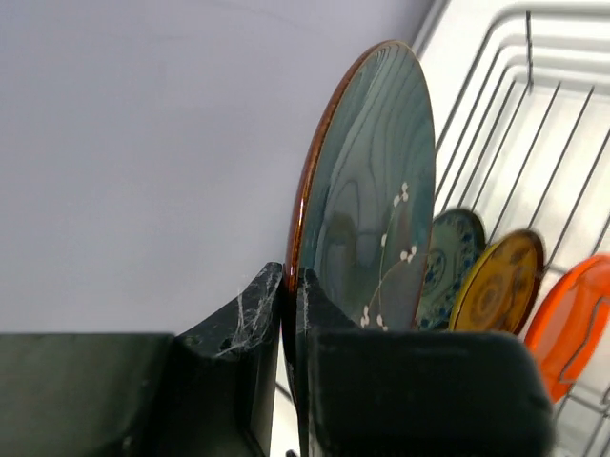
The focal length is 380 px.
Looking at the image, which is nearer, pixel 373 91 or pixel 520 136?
pixel 373 91

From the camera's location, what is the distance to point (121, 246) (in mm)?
363

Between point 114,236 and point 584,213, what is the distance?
1.571ft

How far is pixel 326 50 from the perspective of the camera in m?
0.449

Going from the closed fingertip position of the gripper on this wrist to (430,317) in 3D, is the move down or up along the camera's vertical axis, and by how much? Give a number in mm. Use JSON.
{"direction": "down", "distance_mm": 69}

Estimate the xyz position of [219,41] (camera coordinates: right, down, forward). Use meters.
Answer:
(-0.079, -0.178, 0.346)

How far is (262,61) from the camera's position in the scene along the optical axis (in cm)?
39.0

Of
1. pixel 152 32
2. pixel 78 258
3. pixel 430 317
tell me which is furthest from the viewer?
pixel 430 317

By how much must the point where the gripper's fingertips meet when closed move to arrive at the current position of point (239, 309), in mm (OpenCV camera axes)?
(-11, 3, -54)

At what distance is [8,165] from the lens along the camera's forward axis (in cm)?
26.9

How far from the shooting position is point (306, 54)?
429 mm

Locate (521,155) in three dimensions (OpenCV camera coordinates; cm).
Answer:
(25.3, -8.9, 43.3)

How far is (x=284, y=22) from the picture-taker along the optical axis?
38.9 centimetres

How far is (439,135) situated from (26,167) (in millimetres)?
445

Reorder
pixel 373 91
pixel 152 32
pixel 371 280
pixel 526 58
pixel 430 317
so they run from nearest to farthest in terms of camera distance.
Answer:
pixel 373 91 < pixel 371 280 < pixel 152 32 < pixel 430 317 < pixel 526 58

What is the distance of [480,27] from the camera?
1.595 feet

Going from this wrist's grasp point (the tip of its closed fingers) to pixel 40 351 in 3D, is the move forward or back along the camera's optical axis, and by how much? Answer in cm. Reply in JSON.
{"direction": "back", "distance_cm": 11.6}

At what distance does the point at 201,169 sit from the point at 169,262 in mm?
110

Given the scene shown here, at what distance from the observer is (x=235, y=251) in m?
0.484

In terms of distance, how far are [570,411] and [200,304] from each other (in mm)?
423

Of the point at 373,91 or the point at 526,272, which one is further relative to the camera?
the point at 526,272

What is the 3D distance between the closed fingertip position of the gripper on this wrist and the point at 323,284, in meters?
0.014

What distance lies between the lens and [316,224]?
0.140m

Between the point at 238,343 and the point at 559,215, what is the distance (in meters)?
0.442

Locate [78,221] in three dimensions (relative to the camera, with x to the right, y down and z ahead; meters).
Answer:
(-0.196, -0.009, 0.322)

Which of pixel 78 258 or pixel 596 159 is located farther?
pixel 596 159
